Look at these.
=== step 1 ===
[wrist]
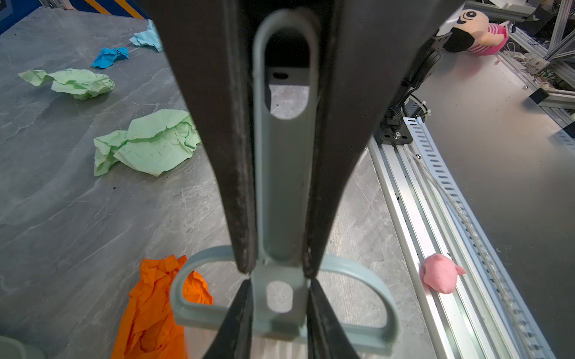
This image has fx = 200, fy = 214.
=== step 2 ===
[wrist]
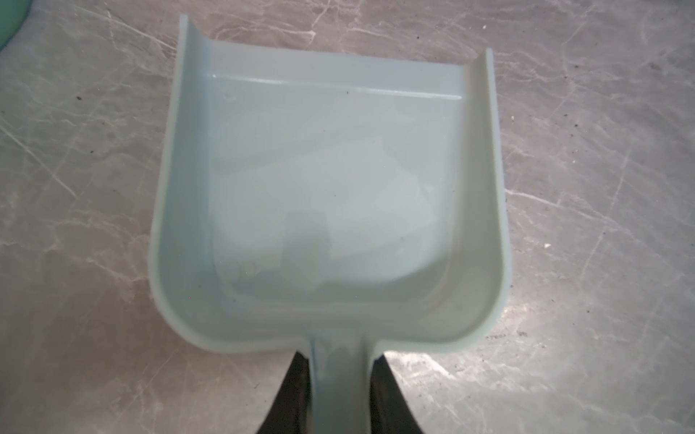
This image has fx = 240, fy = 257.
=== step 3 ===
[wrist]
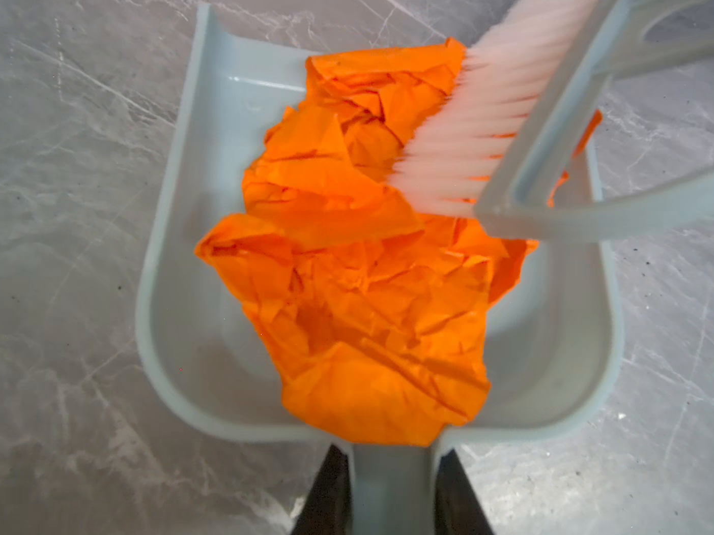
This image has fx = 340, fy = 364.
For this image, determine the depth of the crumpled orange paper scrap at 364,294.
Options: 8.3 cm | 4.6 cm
8.3 cm
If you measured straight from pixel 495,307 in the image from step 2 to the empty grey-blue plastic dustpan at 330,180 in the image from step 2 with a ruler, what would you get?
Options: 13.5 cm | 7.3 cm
7.3 cm
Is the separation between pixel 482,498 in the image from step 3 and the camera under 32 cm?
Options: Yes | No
Yes
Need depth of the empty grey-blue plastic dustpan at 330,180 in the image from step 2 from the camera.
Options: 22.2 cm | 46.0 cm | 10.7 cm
10.7 cm
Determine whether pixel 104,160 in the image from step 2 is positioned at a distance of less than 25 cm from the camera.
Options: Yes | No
Yes
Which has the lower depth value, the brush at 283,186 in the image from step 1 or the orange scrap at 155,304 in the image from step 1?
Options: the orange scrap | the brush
the brush
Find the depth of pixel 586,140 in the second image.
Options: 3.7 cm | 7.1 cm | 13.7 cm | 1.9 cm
13.7 cm
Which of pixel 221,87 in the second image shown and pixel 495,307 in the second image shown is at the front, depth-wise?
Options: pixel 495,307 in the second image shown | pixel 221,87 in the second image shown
pixel 495,307 in the second image shown
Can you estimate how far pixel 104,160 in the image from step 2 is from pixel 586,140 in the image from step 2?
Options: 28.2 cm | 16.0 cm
28.2 cm
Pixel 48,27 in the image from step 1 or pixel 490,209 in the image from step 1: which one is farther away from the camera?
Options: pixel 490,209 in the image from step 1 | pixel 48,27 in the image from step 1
pixel 48,27 in the image from step 1
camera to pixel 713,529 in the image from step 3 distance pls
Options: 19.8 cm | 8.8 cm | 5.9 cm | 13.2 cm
13.2 cm
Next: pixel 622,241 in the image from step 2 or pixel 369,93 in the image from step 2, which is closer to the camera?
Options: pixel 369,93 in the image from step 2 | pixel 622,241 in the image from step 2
pixel 369,93 in the image from step 2
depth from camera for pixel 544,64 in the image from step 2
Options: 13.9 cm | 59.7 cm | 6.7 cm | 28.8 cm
13.9 cm
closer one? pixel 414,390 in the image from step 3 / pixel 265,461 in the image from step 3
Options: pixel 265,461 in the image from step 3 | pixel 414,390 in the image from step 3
pixel 414,390 in the image from step 3
